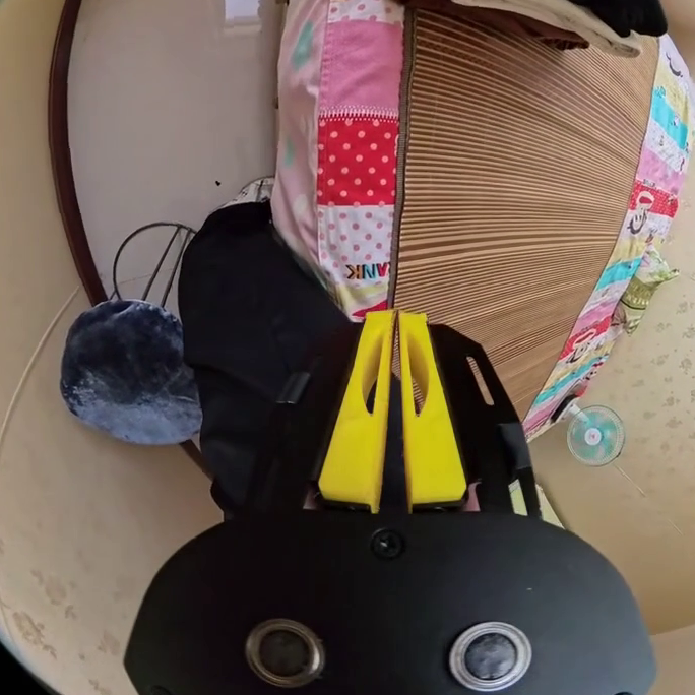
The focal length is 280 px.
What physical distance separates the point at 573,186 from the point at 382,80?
494mm

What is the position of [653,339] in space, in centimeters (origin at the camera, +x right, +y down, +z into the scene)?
(160.9, 0.3, 95.1)

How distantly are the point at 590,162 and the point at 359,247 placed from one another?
1.948ft

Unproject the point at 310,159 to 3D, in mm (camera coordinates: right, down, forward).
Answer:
(-59, -249, 335)

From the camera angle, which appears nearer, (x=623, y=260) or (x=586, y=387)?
(x=623, y=260)

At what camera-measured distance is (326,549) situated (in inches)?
1.96

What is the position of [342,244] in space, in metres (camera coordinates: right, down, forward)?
(-0.009, -0.141, 0.380)

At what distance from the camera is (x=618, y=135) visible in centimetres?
36.7

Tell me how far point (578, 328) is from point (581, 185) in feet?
2.198

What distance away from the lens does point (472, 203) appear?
0.388m

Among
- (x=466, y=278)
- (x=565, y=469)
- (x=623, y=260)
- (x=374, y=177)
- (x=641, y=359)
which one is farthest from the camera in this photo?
(x=565, y=469)

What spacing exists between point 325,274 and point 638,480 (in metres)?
2.186

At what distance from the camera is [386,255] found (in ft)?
1.315

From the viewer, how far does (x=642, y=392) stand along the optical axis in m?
1.059

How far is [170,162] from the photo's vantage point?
68.1 centimetres

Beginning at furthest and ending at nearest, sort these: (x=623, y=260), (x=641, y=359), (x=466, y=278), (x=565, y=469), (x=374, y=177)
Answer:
(x=565, y=469) → (x=641, y=359) → (x=623, y=260) → (x=466, y=278) → (x=374, y=177)

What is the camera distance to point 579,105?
0.307 meters

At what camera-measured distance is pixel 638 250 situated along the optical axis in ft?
2.403

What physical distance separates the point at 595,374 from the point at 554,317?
110.4 cm

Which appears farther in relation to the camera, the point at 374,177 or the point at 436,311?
the point at 436,311

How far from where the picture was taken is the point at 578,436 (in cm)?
129.3

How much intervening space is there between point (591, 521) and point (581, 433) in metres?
0.933
